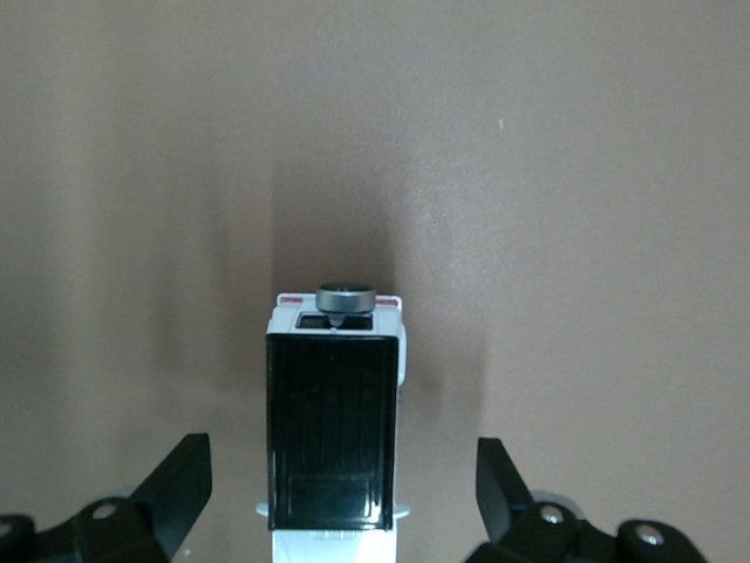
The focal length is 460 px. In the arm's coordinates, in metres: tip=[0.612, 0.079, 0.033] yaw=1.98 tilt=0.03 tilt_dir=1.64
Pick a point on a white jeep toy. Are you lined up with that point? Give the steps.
White jeep toy: pixel (333, 413)
Spot straight below the gripper: (348, 448)
Offset right in the image ≈ -0.003 m
Offset up in the image ≈ 0.023 m
Image right, in the arm's axes = (cos(yaw), sin(yaw)) = (cos(1.98), sin(1.98)) = (-0.398, 0.917)
Image up, in the arm's axes = (-sin(yaw), cos(yaw)) = (-0.917, -0.398)
Move = offset right × image right + offset up × image up = -0.003 × (-0.398, 0.917) + 0.023 × (-0.917, -0.398) = (-0.020, -0.012) m
Goal = tip + move = (0.612, 0.079) + (-0.020, -0.012) = (0.592, 0.067) m
Length of the move = √((-0.020)² + (-0.012)²) = 0.023 m
Lined up (within 0.02 m)? 0.023 ≥ 0.02, so no
